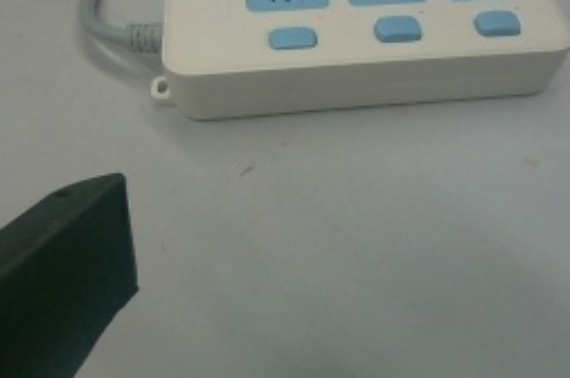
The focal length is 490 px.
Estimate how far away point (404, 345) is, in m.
0.156
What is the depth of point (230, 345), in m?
0.154
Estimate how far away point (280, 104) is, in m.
0.199
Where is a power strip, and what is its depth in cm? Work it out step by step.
Location: (332, 30)
Edges: (163, 41), (566, 23)
Apparent size = √((566 − 163)² + (41 − 23)²) = 403 px
Physical size ≈ 16.4 cm
Distance = focal length × physical size / apparent size = 490 × 16.4 / 403 = 19.9 cm
